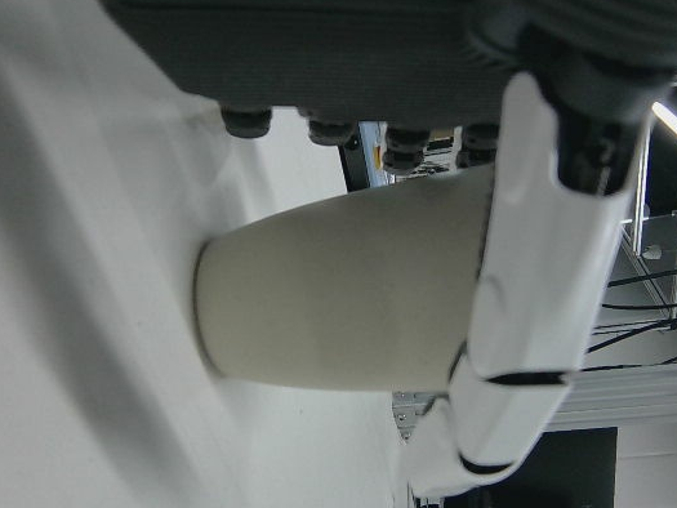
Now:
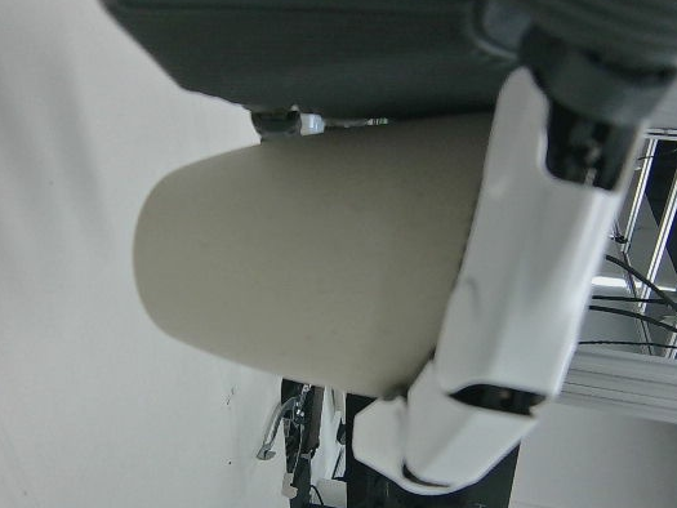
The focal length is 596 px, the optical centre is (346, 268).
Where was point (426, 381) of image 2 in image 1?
on the gripper
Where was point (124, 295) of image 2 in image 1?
[341, 473]
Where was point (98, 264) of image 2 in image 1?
[328, 459]
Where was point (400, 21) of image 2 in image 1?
on the gripper
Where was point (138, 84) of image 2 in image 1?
hidden
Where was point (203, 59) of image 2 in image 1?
on the gripper
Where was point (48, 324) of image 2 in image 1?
out of view
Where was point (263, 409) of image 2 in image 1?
[403, 495]
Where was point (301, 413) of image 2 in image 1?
hidden
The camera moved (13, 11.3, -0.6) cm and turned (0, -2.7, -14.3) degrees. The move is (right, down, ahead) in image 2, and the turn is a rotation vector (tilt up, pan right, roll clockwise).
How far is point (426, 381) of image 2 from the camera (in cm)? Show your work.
Same point in image 1: it moves with the camera, so can't triangulate
Depth: about 9.8 cm
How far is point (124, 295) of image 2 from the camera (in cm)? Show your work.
Same point in image 1: (341, 473)
Lens distortion: small
Corrected for the turn = (341, 473) rotated by (0, 2.7, 14.3) degrees = (318, 469)
Parallax in x = 318 - 124 = 194 px
Pixels from centre = 318 - 346 = -28 px
Depth = (focal length * move right - pixels from centre * move ahead) / parallax = (596 * 13 - (-28) * (-0.6)) / 194 = (7748 - 16.8) / 194 = 7731.2 / 194 = 39.9 cm
